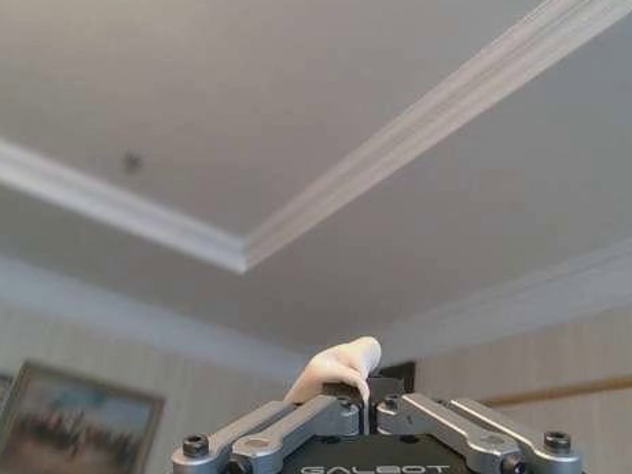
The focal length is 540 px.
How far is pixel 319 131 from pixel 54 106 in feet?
3.254

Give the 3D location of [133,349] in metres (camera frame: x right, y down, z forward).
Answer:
(-1.112, 0.691, 3.305)

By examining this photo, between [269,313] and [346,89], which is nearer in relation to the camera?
[346,89]

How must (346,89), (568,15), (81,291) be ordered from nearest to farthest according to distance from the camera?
(568,15) → (346,89) → (81,291)

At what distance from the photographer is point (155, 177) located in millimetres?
2371

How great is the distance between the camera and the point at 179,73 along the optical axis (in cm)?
181.8

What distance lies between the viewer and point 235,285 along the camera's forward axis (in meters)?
2.954

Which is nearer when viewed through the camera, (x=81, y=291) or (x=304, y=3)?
(x=304, y=3)

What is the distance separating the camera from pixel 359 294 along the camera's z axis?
9.352 feet

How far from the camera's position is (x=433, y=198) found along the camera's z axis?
2.018 meters

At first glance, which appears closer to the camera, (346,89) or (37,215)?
(346,89)

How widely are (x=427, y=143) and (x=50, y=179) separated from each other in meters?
1.639

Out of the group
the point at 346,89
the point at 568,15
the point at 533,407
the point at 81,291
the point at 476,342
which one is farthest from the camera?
the point at 81,291

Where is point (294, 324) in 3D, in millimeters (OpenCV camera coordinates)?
(-130, 551, 3369)

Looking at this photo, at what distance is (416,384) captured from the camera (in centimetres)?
286.9

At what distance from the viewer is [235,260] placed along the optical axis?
9.060ft

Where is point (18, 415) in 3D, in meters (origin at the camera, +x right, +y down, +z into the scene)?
(-1.579, 0.949, 2.848)

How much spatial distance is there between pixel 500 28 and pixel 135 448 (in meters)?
2.872

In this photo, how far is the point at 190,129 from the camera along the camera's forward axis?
80.85 inches

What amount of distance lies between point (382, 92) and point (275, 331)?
2.141 metres

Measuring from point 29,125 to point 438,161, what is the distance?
1585 mm

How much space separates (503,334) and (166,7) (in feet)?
6.363

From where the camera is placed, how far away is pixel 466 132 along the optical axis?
168.6 cm
